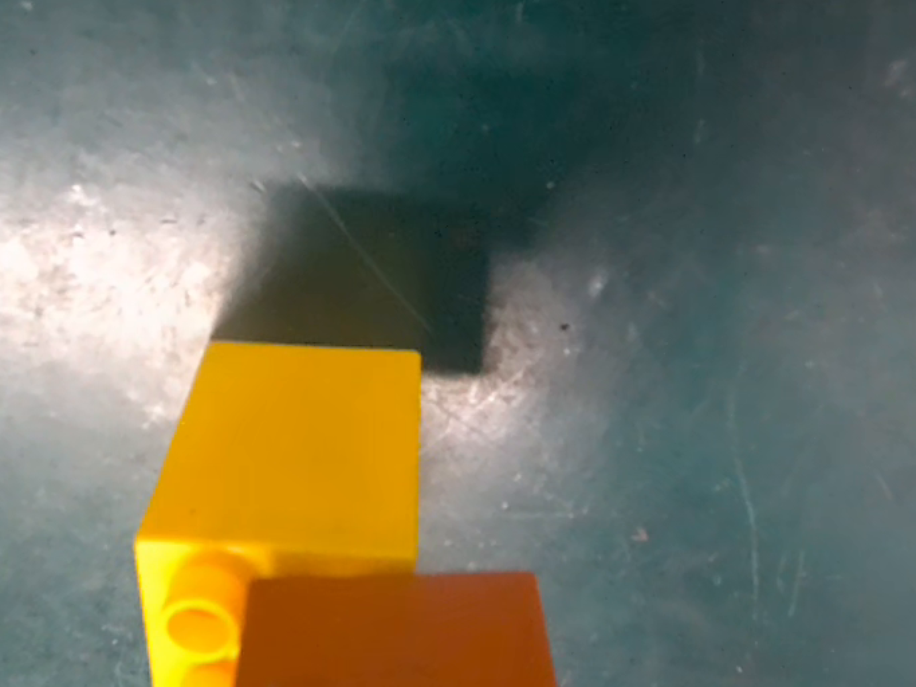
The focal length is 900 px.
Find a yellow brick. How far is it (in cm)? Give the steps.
Location: (293, 468)
Edge pixels: (136, 542), (416, 548)
Apparent size = sqrt((416 - 136)^2 + (548 - 542)^2) = 280 px
True size ≈ 3.1 cm
Distance = focal length * true size / apparent size = 900 * 3.1 / 280 = 10.0 cm
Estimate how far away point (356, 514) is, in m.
0.105
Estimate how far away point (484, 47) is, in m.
0.115
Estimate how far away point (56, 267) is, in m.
0.132
